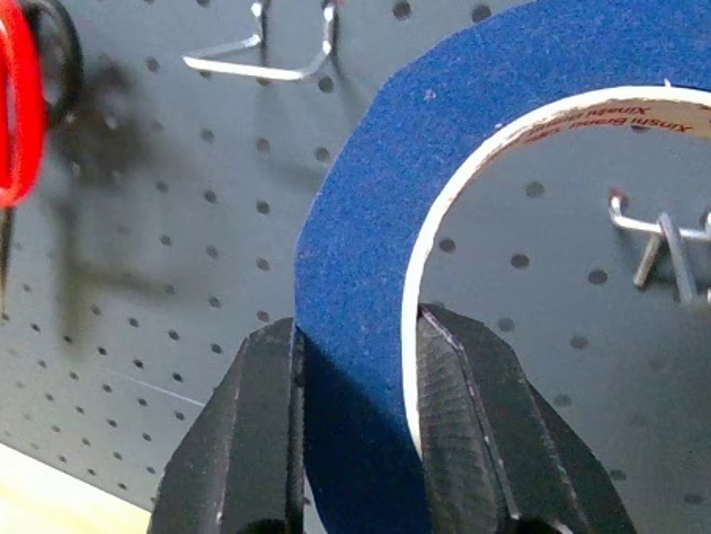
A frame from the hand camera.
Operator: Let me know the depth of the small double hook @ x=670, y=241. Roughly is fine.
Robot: About 193 millimetres.
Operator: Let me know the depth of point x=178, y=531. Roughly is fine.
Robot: About 60 millimetres.
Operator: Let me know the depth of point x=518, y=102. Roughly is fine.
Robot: About 103 millimetres.
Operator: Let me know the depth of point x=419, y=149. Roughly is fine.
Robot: About 103 millimetres.
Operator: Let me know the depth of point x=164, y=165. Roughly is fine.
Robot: About 251 millimetres.
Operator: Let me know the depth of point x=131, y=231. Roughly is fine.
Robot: About 271 millimetres.
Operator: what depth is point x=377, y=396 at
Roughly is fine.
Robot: About 94 millimetres.
